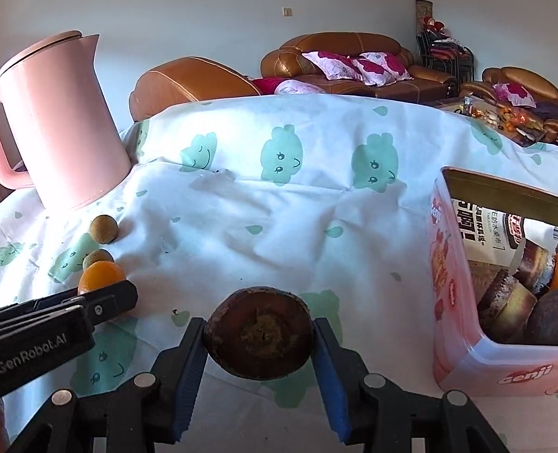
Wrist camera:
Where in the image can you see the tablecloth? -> [300, 219]
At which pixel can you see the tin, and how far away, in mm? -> [483, 336], 86mm
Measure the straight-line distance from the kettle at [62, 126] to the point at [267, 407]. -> about 335mm
